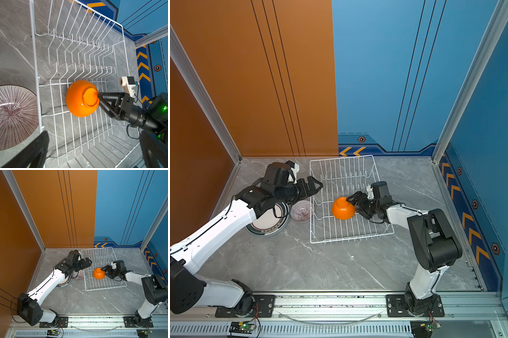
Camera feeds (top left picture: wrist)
| TCP advance needed to reach the grey-striped bowl at x=0, y=116 (centimetres) | 10.4 |
